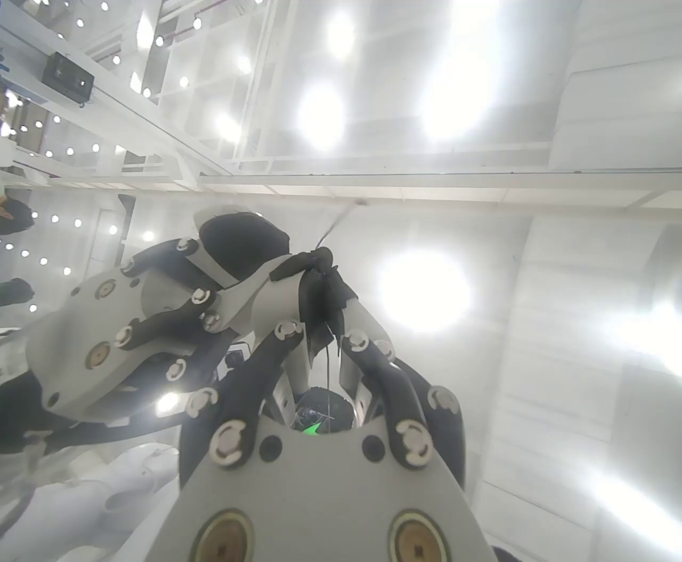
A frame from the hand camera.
Compute the depth of the spot at pixel [312, 418] in camera coordinates. (in m)
0.59 m
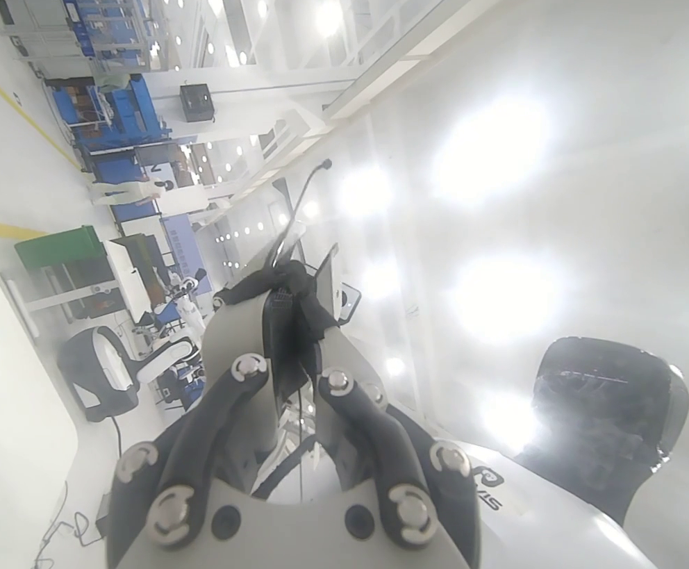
Compute the depth of the spot at pixel [571, 247] in camera coordinates. (in m)
3.44 m
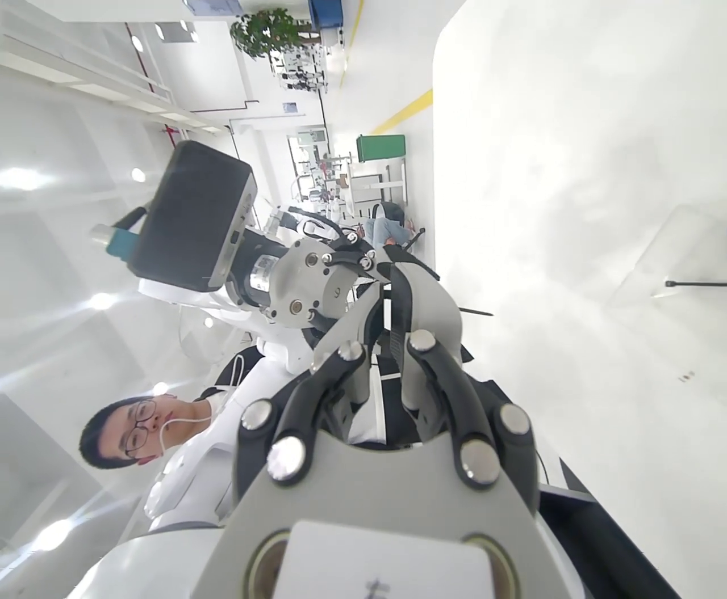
Compute the depth of the spot at pixel [498, 148] in camera coordinates. (in m)
0.35 m
